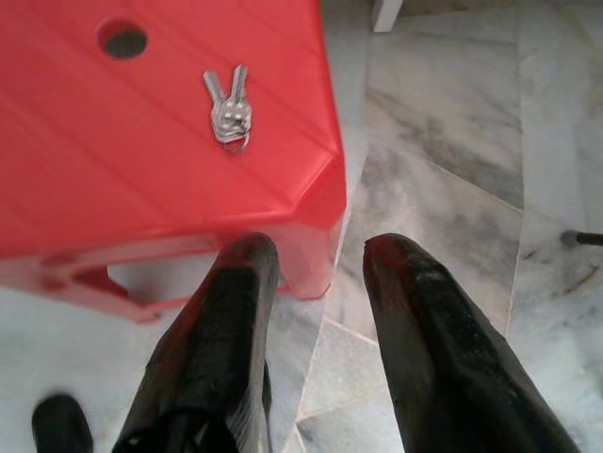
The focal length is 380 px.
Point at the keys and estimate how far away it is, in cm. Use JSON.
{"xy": [230, 107], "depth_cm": 23.6}
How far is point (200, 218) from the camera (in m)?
0.22
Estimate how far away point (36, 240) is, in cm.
21.6
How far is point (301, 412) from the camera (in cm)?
59.3
